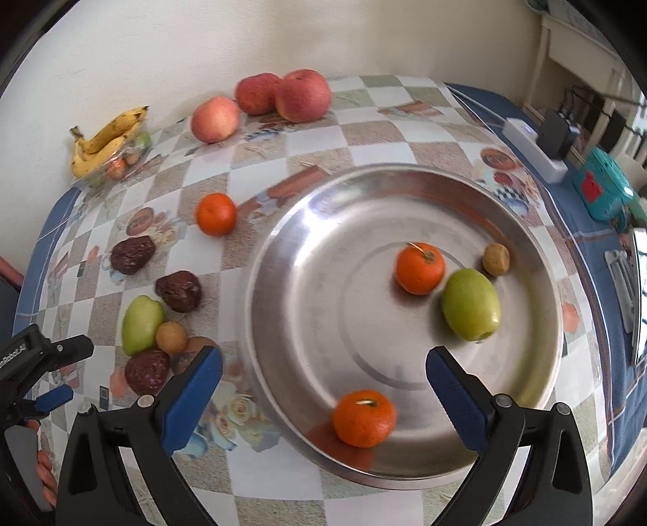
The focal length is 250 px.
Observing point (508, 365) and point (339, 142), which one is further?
point (339, 142)

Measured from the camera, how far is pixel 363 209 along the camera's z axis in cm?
20.0

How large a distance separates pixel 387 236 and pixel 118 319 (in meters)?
0.277

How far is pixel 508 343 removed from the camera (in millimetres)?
144

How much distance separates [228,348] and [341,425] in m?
0.101

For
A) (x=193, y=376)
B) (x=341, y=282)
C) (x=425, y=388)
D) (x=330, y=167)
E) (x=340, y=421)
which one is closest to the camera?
(x=193, y=376)

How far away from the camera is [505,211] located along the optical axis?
16.0 cm

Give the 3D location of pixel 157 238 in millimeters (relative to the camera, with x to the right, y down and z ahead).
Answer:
(-182, -43, 228)

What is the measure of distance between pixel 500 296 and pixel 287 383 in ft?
0.561

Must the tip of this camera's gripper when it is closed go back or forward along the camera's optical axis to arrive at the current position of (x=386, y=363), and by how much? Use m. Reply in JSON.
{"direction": "forward", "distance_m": 0.027}

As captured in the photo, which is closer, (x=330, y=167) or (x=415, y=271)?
(x=415, y=271)

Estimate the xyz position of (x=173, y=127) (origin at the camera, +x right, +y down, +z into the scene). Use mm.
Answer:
(-293, -296, 358)

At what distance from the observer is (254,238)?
0.691ft

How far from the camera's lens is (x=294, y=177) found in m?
0.229

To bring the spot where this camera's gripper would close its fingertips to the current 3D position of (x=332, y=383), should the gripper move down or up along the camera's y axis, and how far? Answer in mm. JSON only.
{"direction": "down", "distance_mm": 33}

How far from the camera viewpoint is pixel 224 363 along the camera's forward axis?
0.167 m

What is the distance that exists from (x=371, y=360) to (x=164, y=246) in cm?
22.7

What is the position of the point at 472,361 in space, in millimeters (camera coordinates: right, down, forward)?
(106, 59, 146)

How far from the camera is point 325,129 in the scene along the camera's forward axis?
0.872 feet

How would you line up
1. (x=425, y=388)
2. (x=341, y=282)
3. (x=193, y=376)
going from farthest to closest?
(x=341, y=282) > (x=425, y=388) > (x=193, y=376)

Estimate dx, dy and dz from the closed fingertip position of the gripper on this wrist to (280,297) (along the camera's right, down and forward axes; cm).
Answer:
(-3.0, -2.3, 4.2)

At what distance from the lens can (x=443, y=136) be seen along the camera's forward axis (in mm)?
234

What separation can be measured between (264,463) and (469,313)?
167mm

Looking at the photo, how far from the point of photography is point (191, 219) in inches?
9.06

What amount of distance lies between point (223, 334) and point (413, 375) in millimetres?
141

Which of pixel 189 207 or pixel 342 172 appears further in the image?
pixel 189 207

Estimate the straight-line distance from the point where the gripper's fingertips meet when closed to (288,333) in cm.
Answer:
4.4
